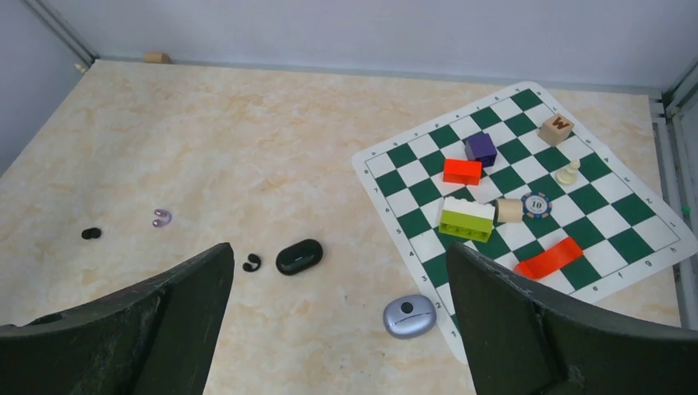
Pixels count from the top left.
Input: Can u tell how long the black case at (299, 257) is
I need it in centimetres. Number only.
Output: 6.6
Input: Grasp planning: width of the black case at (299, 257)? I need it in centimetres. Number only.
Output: 3.7
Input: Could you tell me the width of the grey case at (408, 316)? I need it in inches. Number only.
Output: 2.5
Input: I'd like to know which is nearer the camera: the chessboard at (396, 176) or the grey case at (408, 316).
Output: grey case
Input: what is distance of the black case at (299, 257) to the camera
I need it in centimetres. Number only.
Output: 47.9
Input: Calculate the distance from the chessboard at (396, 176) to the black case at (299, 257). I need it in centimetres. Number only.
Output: 19.0
